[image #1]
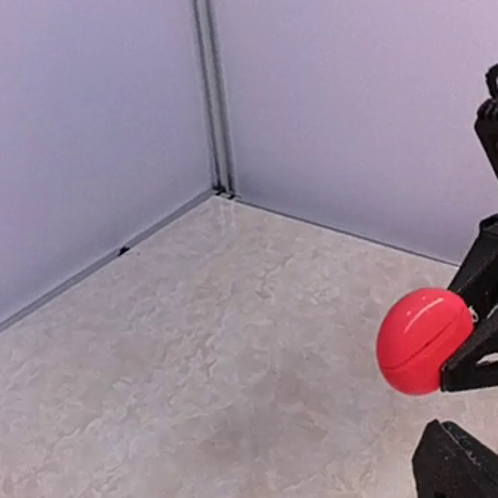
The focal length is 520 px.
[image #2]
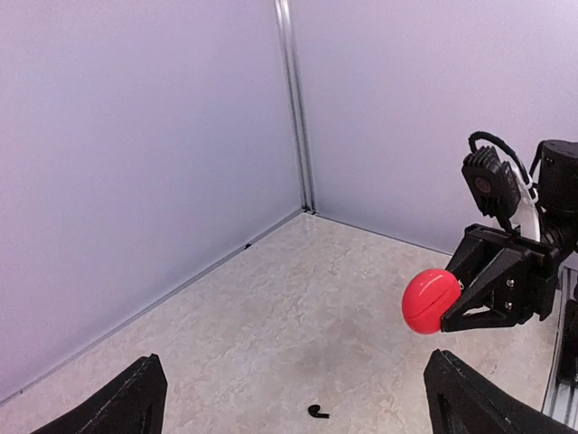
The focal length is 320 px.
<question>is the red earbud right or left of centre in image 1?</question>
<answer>right</answer>
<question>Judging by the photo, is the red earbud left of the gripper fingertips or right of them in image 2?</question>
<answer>right</answer>
